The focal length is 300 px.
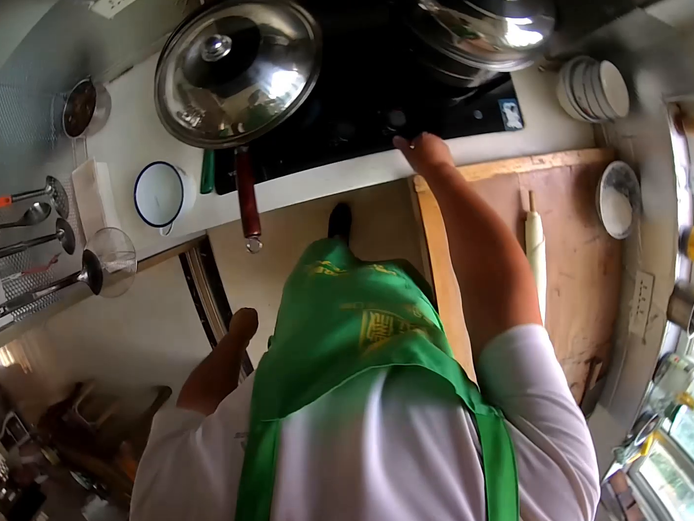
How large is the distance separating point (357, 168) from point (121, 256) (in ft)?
2.169

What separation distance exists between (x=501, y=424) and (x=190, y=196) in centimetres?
72.2

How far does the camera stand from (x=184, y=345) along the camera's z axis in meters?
1.621

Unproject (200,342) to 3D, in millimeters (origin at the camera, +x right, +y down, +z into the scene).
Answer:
(-862, 490, 1601)

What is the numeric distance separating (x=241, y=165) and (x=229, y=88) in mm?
157

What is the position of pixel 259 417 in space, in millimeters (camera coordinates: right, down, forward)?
(-73, 133, 224)

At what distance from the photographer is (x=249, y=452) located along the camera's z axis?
19.4 cm

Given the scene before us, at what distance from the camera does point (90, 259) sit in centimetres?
51.1

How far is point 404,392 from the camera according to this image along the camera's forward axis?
0.247 m

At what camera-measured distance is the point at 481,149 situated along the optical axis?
61.6 centimetres

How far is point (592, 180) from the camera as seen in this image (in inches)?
22.22

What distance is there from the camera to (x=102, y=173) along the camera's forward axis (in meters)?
0.616

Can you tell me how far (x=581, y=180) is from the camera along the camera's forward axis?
0.569 meters

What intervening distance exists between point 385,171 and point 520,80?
44.9cm

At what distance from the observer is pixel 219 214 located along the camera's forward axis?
0.704 m

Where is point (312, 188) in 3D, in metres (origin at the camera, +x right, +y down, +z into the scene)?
(-0.078, -0.162, 0.672)
